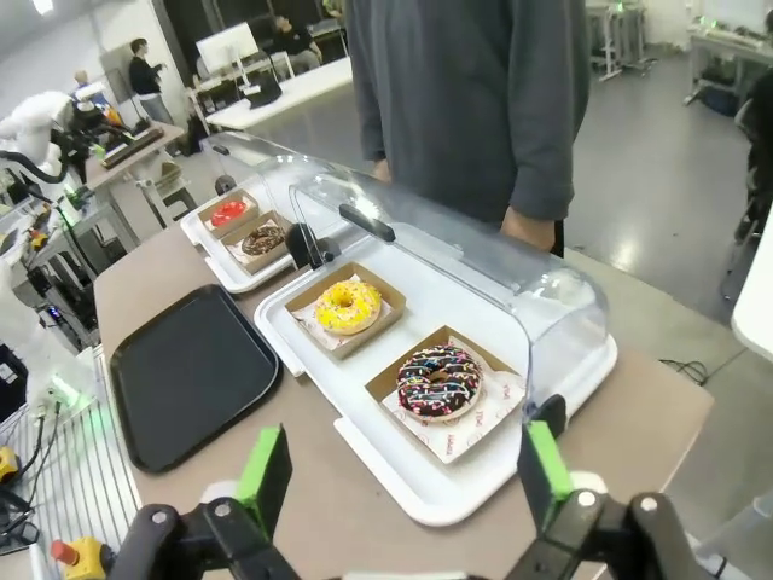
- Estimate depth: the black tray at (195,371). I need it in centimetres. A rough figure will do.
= 62
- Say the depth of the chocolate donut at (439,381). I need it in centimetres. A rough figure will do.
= 46
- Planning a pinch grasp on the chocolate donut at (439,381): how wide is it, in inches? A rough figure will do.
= 3
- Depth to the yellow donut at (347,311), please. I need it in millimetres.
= 581
